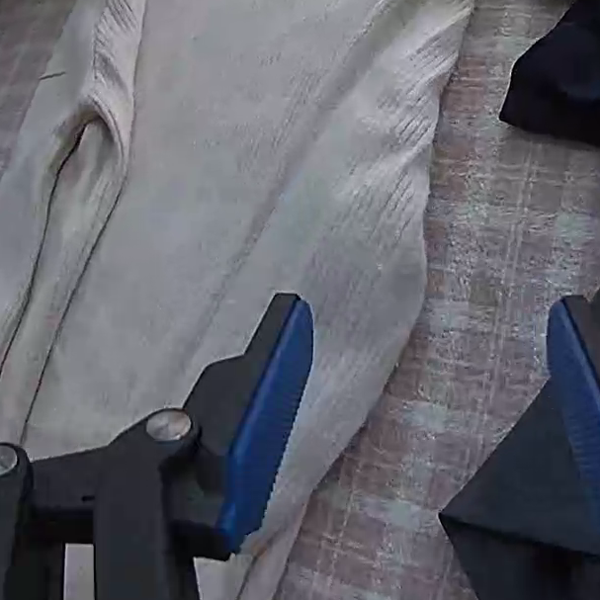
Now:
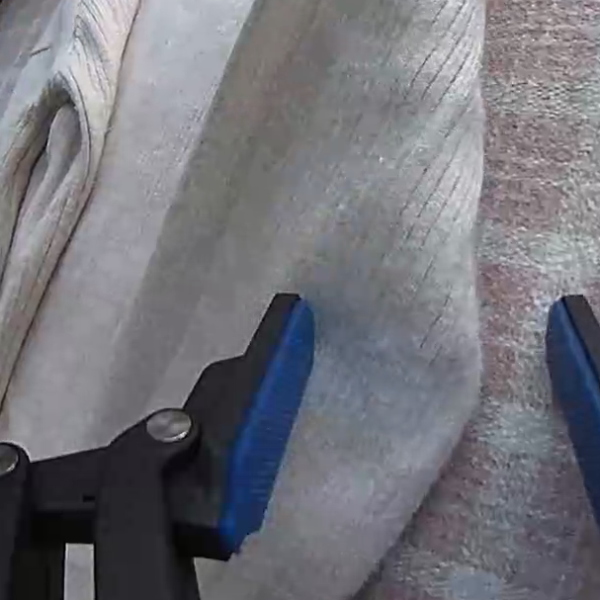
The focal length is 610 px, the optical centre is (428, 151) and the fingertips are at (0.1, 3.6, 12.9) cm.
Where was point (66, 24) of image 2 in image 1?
[83, 55]
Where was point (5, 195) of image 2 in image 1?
[40, 196]
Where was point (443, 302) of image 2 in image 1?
[402, 258]
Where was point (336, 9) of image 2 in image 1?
[315, 59]
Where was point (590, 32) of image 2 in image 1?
[481, 82]
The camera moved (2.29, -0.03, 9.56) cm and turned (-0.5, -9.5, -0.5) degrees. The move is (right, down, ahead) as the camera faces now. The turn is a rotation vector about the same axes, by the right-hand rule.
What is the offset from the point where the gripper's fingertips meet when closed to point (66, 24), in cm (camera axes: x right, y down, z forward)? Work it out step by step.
Same point in image 1: (83, 55)
Lens distortion: significant, but it mostly cancels in the depth
Corrected for the turn = (83, 55) rotated by (0.5, 9.5, 0.5) degrees = (207, 54)
Shift in x = 207 - 66 = 141 px
Pixels from centre = 207 - 428 = -221 px
Depth = (focal length * move right - pixels from centre * move ahead) / shift = (610 * 2.29 - (-221) * 9.56) / 141 = (1396.9 - (-2112.76)) / 141 = 3509.66 / 141 = 24.9 cm
Right of the camera ≈ -17.2 cm
Down from the camera ≈ -6.1 cm
From the fingertips = (right, down, depth) - fingertips = (-17.2, -6.1, 24.9) - (0.1, 3.6, 12.9) = (-17.3, -9.7, 12.0) cm
If I closed now, would that point be between the fingertips? no
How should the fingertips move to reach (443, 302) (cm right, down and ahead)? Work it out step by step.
Same point in image 1: (402, 258)
Lens distortion: small
Corrected for the turn = (402, 258) rotated by (0.5, 9.5, 0.5) degrees = (503, 253)
Shift in x = 503 - 443 = 60 px
Pixels from centre = 503 - 428 = 75 px
Depth = (focal length * move right - pixels from centre * move ahead) / shift = (610 * 2.29 - 75 * 9.56) / 60 = (1396.9 - 717) / 60 = 679.9 / 60 = 11.3 cm
Right of the camera = (x - centre x) * depth / focal length = (443 - 428) * 11.3 / 610 = 0.3 cm
Down from the camera = (y - centre y) * depth / focal length = (302 - 151) * 11.3 / 610 = 2.8 cm
From the fingertips = (right, down, depth) - fingertips = (0.3, 2.8, 11.3) - (0.1, 3.6, 12.9) = (0.2, -0.8, -1.6) cm
If I closed now, would that point be between the fingertips? maybe
